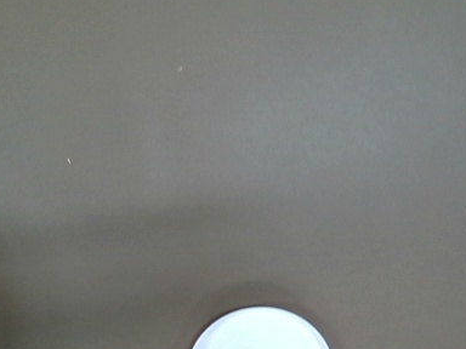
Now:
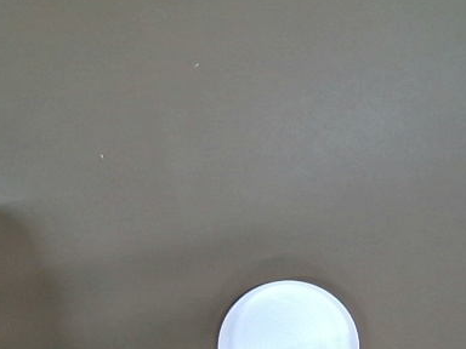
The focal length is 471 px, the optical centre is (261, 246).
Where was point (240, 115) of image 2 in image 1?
[224, 127]
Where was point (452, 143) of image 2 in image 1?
[443, 173]
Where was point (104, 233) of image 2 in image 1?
[67, 244]
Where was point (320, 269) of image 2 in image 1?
[299, 296]
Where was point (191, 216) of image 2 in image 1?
[164, 231]
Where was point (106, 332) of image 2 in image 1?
out of view
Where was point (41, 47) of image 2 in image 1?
[4, 33]
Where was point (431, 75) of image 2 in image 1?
[428, 101]
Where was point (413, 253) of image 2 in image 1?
[395, 284]
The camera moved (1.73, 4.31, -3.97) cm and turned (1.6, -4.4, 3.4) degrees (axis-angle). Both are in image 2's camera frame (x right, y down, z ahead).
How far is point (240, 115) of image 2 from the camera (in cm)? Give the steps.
Same point in image 1: (224, 127)
Lens distortion: small
With the camera's turn undone = (224, 127) rotated by (-1.6, 4.4, -3.4) degrees = (254, 143)
Disparity in y = 143 - 115 = 28 px
Pixels from centre = 143 - 246 = -103 px
Depth = (focal length * move down - pixels from centre * move ahead) / disparity = (471 * 4.31 - (-103) * (-3.97)) / 28 = (2030.01 - 408.91) / 28 = 1621.1 / 28 = 57.9 cm
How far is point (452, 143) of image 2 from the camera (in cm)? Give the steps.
Same point in image 1: (443, 173)
Lens distortion: small
With the camera's turn undone = (443, 173) rotated by (-1.6, 4.4, -3.4) degrees = (481, 172)
Disparity in x = 481 - 452 = 29 px
Pixels from centre = 481 - 261 = 220 px
Depth = (focal length * move right - pixels from centre * move ahead) / disparity = (471 * 1.73 - 220 * (-3.97)) / 29 = (814.83 - (-873.4)) / 29 = 1688.23 / 29 = 58.2 cm
